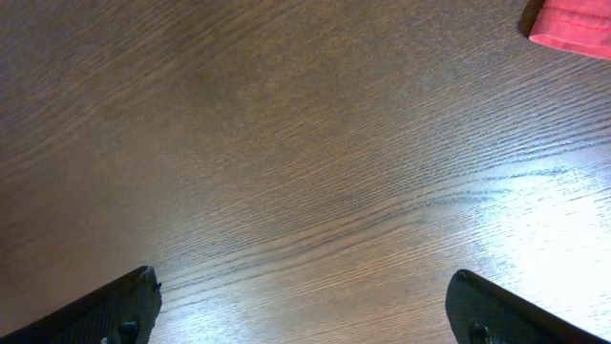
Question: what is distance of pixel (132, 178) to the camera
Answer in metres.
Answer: approximately 0.250 metres

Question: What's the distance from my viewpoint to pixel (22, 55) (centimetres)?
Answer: approximately 23.1 centimetres

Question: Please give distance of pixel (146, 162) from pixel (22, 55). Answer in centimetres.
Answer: approximately 11.9 centimetres

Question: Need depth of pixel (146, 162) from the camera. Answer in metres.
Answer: approximately 0.243 metres

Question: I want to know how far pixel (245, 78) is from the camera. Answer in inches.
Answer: approximately 8.4 inches

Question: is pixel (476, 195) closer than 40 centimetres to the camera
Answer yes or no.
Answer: yes

